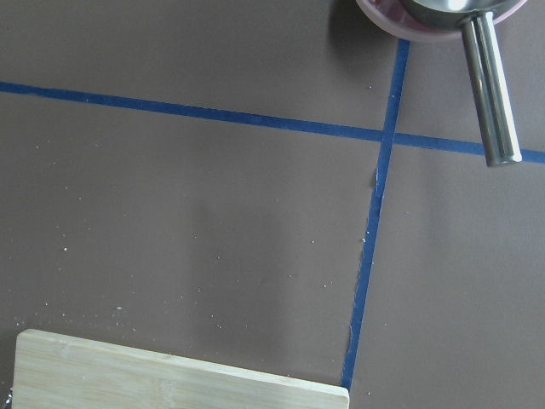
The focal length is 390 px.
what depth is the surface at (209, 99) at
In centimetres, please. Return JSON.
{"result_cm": 37.1}

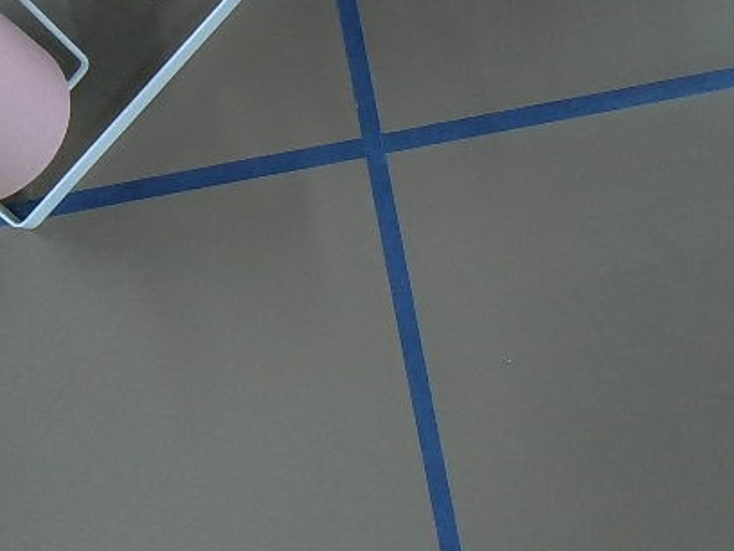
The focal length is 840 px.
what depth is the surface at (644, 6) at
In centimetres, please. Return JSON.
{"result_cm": 40.0}

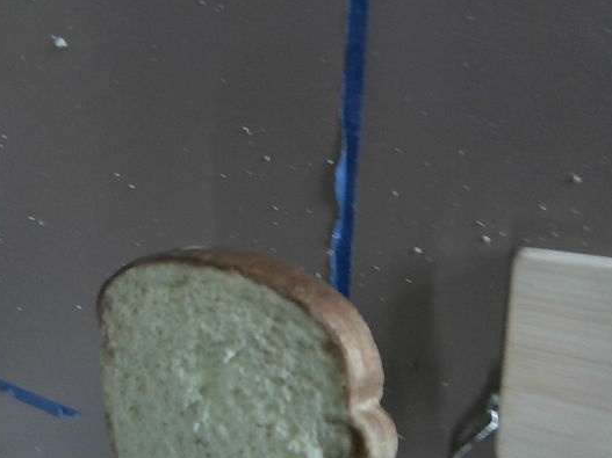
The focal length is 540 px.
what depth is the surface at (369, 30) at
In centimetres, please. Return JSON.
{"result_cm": 23.4}

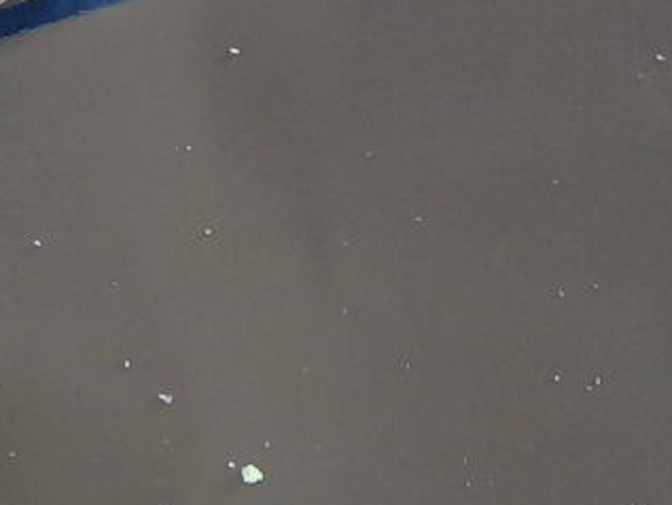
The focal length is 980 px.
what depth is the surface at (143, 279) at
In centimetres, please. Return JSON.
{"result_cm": 33.0}

